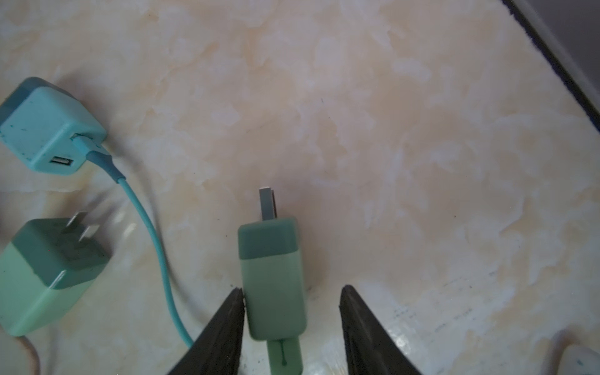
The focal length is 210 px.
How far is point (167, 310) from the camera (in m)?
0.13
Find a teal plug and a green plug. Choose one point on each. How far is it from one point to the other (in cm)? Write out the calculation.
Teal plug: at (44, 116), depth ≈ 12.6 cm
Green plug: at (267, 238), depth ≈ 9.3 cm
Difference in the image plane ≈ 15.0 cm
Depth difference = 12.6 − 9.3 = 3.3 cm
Total distance = √(difference in the image plane² + depth difference²) = √(15.0² + 3.3²) = 15.4 cm
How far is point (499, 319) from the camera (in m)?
0.12
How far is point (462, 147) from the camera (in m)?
0.13
